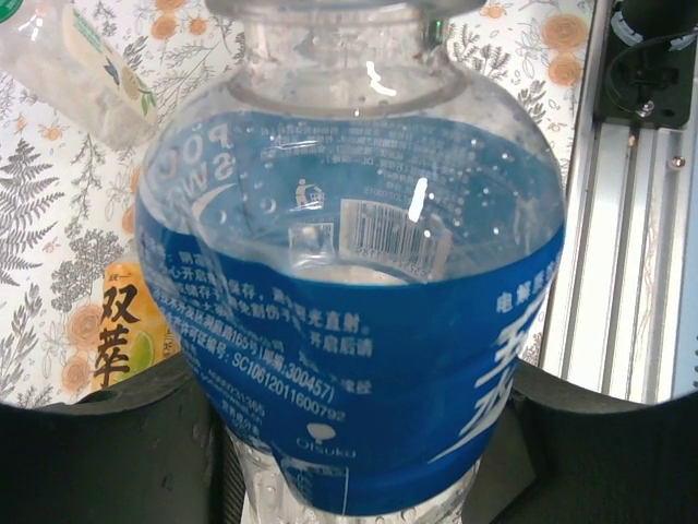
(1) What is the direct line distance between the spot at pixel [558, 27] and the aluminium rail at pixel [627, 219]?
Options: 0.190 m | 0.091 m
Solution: 0.190 m
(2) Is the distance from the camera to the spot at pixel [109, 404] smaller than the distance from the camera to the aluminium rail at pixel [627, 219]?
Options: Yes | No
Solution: Yes
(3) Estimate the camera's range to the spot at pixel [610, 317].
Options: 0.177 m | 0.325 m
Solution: 0.325 m
